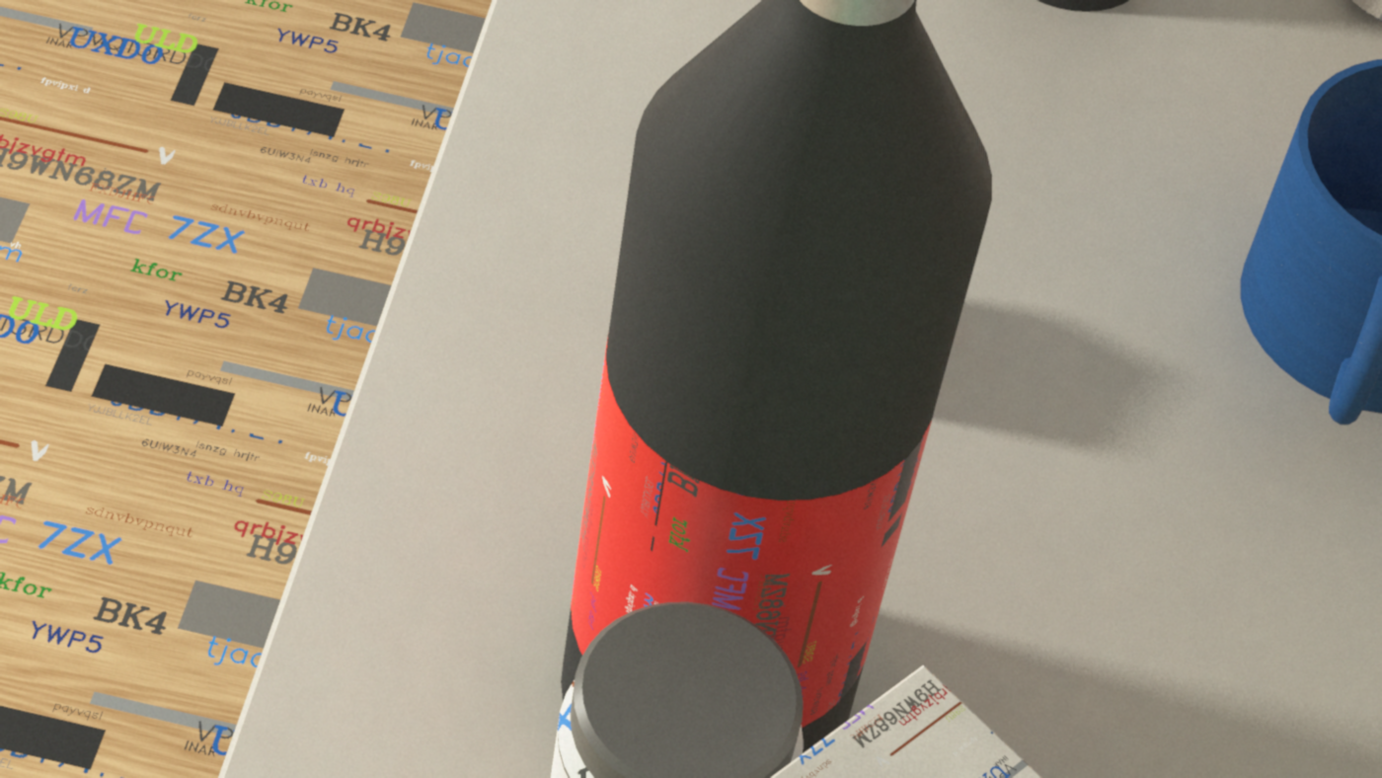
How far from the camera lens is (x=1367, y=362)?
0.956m

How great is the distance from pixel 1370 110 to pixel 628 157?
0.829 feet

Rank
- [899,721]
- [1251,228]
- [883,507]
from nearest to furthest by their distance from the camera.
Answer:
[899,721] → [883,507] → [1251,228]

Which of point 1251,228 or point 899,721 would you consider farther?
point 1251,228

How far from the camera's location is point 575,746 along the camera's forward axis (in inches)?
30.13

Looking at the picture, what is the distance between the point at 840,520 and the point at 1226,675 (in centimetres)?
21.0

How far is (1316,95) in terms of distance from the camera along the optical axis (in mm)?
1002

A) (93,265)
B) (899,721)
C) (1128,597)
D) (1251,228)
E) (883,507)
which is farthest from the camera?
(93,265)

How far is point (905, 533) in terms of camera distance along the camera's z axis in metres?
0.967

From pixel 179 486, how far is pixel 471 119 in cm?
69.3

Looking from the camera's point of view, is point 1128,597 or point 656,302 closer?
point 656,302

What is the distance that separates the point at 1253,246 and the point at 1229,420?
0.215 feet

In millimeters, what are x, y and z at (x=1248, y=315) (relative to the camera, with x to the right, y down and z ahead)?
(189, -25, 1037)

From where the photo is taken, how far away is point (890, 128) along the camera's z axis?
0.701m

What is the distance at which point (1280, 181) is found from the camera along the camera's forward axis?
39.64 inches

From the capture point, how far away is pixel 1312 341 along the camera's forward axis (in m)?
1.009

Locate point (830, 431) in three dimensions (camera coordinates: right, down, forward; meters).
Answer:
(0.035, 0.011, 0.755)

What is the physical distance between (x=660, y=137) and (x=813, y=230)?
0.156 ft

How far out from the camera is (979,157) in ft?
2.420

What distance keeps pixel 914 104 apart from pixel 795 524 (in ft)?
0.429

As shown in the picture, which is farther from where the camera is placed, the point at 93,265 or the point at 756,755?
the point at 93,265

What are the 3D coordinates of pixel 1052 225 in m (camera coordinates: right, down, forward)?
(0.125, -0.057, 1.057)

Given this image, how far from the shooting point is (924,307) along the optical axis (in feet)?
2.397
